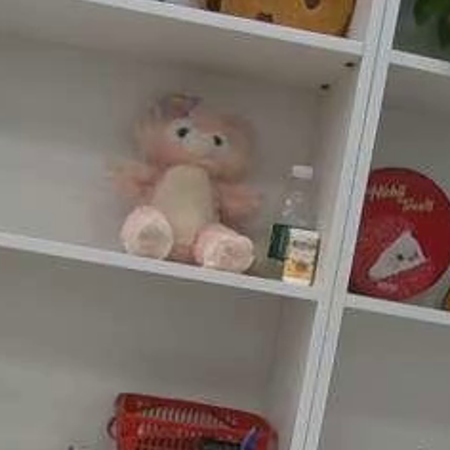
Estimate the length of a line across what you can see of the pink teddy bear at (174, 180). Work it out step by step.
Actual span ≈ 21.3 cm
Opposite edges: (114, 174), (251, 188)
Span in pixels = √((251 − 114)² + (188 − 174)²) = 138 px
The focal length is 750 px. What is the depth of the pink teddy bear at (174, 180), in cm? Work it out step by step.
Distance from the camera = focal length × actual span ÷ span in pixels = 750 × 21.3 ÷ 138 = 115.8 cm
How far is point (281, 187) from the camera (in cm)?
126.8
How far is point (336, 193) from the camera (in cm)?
104.9
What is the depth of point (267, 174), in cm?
126.6
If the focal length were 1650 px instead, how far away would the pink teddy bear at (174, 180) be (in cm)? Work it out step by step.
Distance from the camera = focal length × actual span ÷ span in pixels = 1650 × 21.3 ÷ 138 = 254.7 cm
